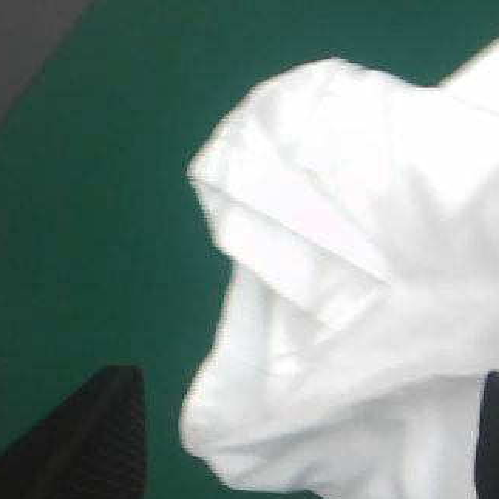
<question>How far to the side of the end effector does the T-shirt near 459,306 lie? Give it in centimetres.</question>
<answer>Right by 3.9 cm</answer>
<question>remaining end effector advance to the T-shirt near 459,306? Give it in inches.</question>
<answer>3.0 in</answer>
